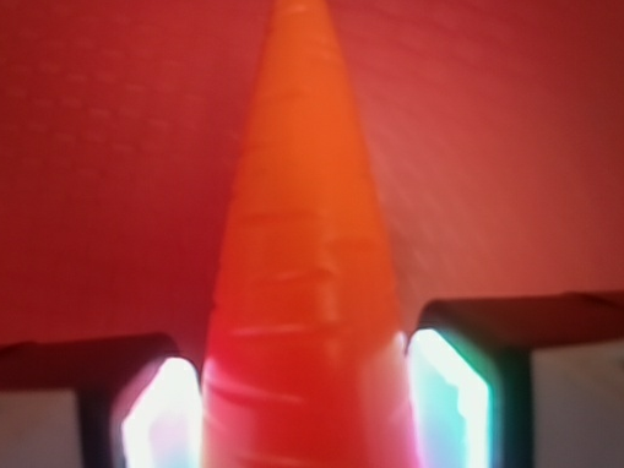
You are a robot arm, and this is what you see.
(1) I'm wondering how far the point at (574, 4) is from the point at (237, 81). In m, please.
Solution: 0.104 m
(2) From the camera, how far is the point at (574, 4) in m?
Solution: 0.114 m
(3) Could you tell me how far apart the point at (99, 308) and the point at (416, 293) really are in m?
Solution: 0.089 m
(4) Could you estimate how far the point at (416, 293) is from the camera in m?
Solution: 0.118 m
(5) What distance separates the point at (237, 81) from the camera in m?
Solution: 0.108 m
